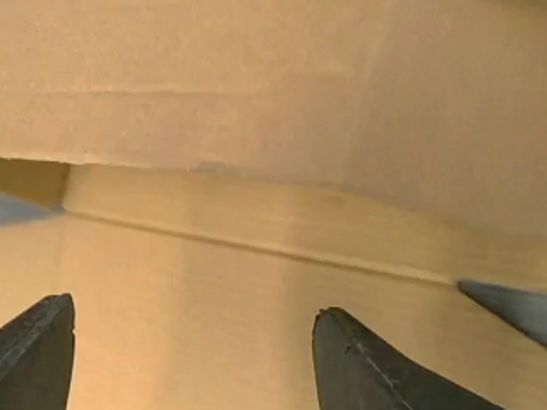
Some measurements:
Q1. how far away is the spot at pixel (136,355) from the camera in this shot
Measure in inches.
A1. The spot at pixel (136,355) sits 10.4 inches from the camera.

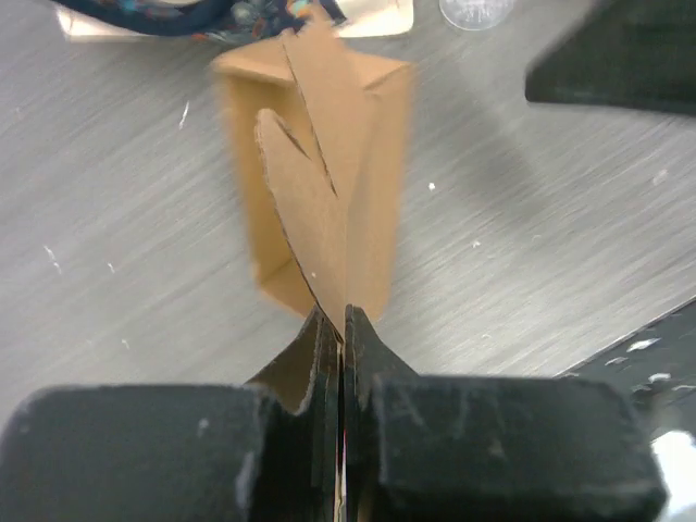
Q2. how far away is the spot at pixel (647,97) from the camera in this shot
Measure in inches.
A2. The spot at pixel (647,97) sits 5.0 inches from the camera.

